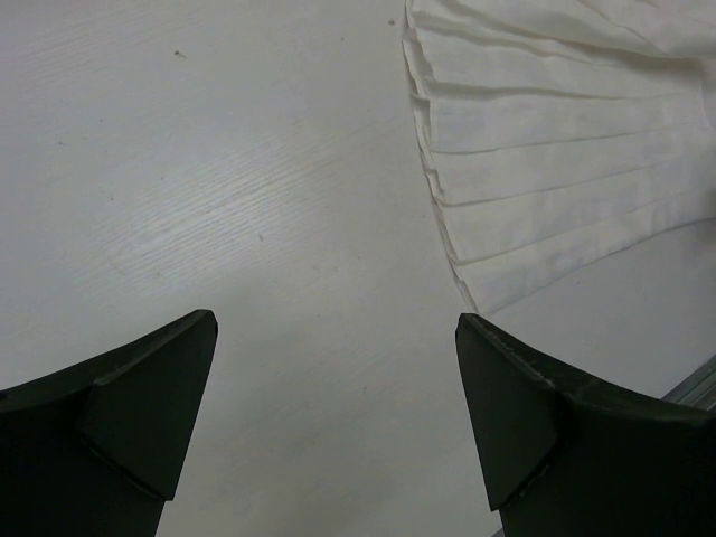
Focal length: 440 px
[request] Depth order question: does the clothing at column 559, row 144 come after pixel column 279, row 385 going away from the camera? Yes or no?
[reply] Yes
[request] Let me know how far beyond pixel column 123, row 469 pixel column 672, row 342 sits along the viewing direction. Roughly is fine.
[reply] 0.38 m
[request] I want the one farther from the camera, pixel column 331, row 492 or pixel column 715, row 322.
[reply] Pixel column 715, row 322
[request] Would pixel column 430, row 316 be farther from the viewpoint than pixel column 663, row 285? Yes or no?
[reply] No
